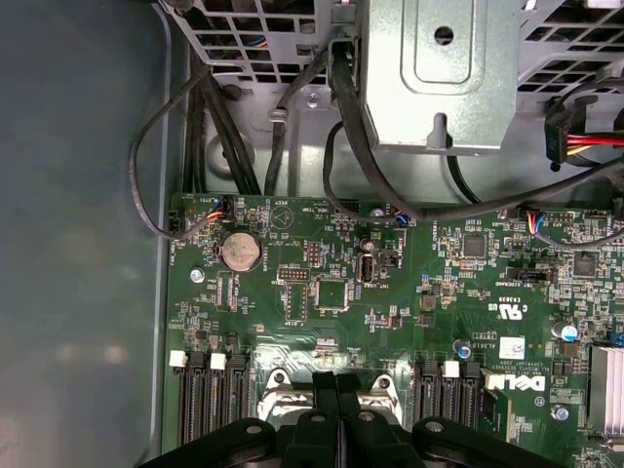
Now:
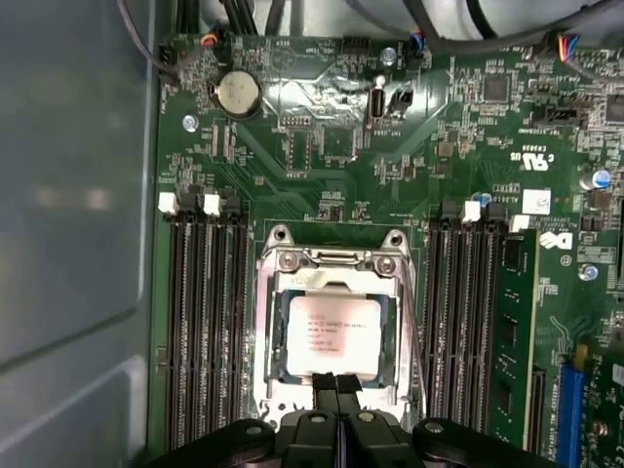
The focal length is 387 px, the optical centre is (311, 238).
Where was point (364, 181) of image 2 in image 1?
[355, 330]
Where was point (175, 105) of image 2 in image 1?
[183, 259]
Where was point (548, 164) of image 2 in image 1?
[522, 314]
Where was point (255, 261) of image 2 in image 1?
[257, 400]
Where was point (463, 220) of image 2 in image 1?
[444, 375]
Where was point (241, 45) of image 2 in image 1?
[243, 204]
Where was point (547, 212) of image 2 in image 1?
[522, 357]
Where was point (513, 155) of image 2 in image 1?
[490, 306]
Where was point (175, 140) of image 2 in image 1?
[184, 290]
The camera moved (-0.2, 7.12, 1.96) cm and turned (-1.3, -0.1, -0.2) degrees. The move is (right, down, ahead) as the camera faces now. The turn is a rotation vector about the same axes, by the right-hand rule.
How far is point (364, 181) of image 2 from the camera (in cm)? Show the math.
Same point in image 1: (355, 330)
Lens distortion: small
With the camera's turn undone = (355, 330) rotated by (1.3, 0.1, 0.2) degrees = (355, 321)
Disparity in y = 321 - 181 = 140 px
Pixels from centre = 321 - 238 = 83 px
Depth = (focal length × move down - pixels from centre × move ahead) / disparity = (387 × 7.12 - 83 × 1.96) / 140 = (2755.44 - 162.68) / 140 = 2592.76 / 140 = 18.5 cm
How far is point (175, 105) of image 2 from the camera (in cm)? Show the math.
Same point in image 1: (183, 259)
Lens distortion: small
With the camera's turn undone = (183, 259) rotated by (1.3, 0.1, 0.2) degrees = (184, 250)
Disparity in y = 250 - 105 = 145 px
Pixels from centre = 250 - 238 = 12 px
Depth = (focal length × move down - pixels from centre × move ahead) / disparity = (387 × 7.12 - 12 × 1.96) / 145 = (2755.44 - 23.52) / 145 = 2731.92 / 145 = 18.8 cm
